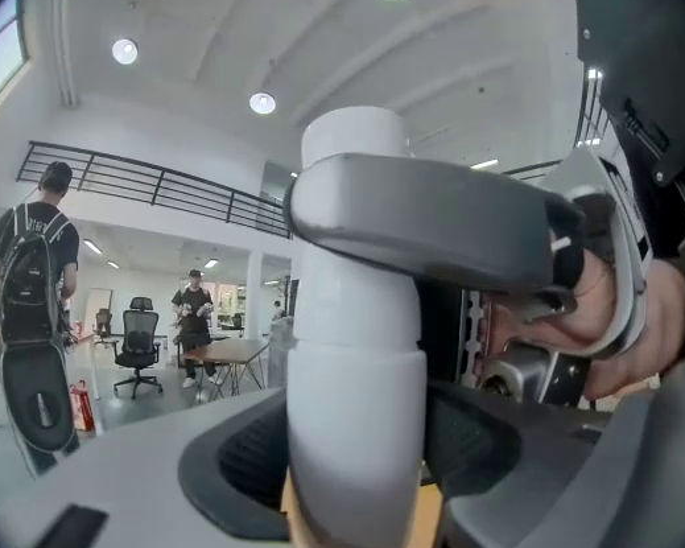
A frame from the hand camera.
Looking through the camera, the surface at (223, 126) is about 16.9 ft away.
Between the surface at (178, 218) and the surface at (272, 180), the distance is 16.7 ft.
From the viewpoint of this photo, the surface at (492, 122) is 16.4 ft away.
